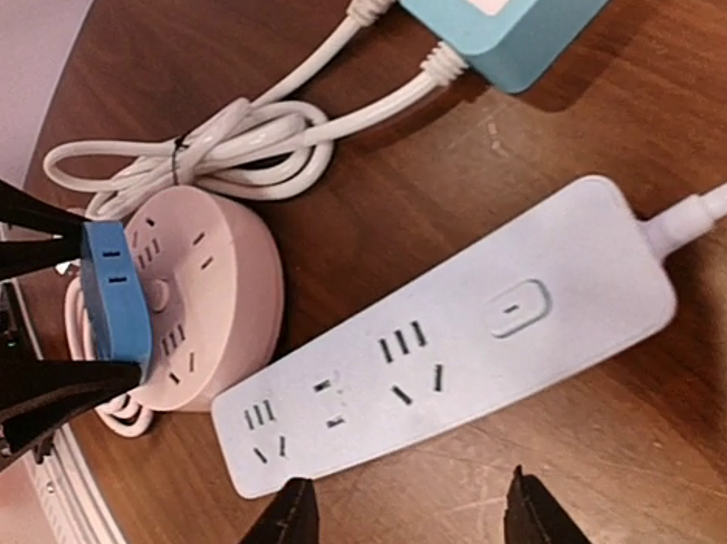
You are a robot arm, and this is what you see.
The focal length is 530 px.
If this image were projected onto a thin screen and watched from behind the screen, would the white power strip at (442,351) appear to the left or right of the pink socket at (202,296)? left
If the left side of the image is trimmed away right up to the gripper, is the pink socket at (202,296) removed? yes
Which of the two gets the smaller horizontal pixel coordinate, the white power strip at (442,351) or the blue plug at (118,296)? the blue plug
Would lifting the blue plug at (118,296) straight up in the picture leave it on the left side of the image? yes
